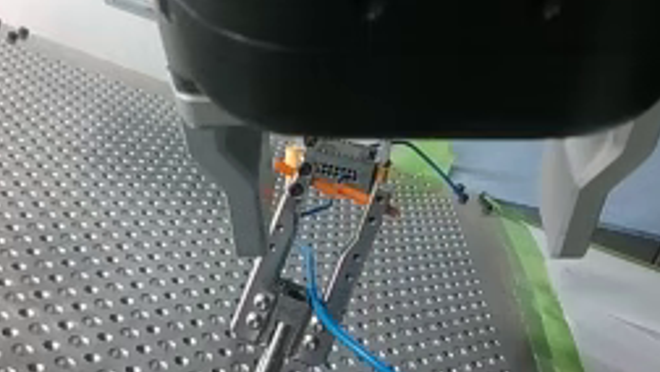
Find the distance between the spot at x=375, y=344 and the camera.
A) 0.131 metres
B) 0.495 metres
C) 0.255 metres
B)
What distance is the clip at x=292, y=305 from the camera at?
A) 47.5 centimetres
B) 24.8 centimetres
B)
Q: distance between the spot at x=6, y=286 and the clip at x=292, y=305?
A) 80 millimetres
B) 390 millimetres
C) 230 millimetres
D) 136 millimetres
C)
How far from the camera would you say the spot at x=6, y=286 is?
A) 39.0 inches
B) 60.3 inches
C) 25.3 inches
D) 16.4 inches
D)
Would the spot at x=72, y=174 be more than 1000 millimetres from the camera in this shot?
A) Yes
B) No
B)
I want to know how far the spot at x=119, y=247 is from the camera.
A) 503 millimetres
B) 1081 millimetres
A)
